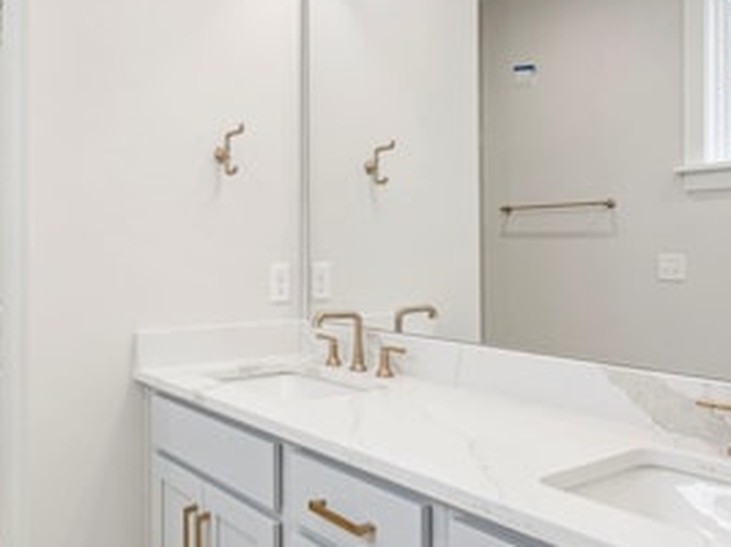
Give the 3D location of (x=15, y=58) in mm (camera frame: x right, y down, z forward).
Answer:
(-903, -553, 1561)

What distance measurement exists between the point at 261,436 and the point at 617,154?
36.9 inches

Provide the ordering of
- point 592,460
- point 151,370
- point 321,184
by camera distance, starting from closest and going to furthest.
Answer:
point 592,460 < point 151,370 < point 321,184

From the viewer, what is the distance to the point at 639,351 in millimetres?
1457

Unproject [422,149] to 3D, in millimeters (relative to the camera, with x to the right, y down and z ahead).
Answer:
(133, -345, 1887)

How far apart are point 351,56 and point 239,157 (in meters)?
0.45

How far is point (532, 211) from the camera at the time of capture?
5.37 ft

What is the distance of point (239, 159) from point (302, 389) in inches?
27.0

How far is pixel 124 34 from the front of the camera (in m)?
1.67

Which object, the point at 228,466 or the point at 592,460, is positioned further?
the point at 228,466

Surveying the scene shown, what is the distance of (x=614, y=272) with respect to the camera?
151 centimetres

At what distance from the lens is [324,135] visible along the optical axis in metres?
2.05

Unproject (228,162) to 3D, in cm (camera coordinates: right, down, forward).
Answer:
(-41, -32, 189)

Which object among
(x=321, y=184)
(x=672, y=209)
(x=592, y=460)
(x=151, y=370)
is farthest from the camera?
(x=321, y=184)

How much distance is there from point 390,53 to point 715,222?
3.13 feet

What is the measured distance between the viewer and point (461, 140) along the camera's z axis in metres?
1.77

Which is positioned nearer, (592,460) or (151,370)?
(592,460)

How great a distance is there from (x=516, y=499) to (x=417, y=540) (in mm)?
190

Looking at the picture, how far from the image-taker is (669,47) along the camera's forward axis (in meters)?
1.44

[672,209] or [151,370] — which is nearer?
[672,209]

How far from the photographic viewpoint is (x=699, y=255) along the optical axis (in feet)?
4.56

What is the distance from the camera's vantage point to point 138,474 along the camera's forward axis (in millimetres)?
1758

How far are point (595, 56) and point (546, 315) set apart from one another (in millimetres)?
567
